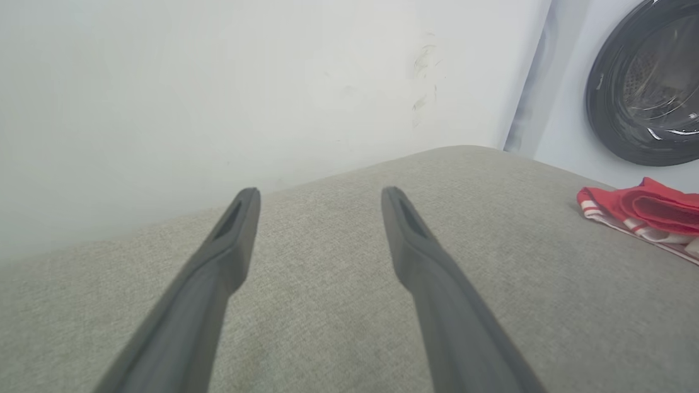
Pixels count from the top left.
the white wall at (182, 72) depth value - 379 millimeters
the dark round door at (661, 78) distance from lens - 781 millimeters
the point at (277, 252)-the garment at (664, 213) closer to camera - The point at (277, 252)
the white wall at (182, 72) to the garment at (664, 213) dist - 541 millimeters
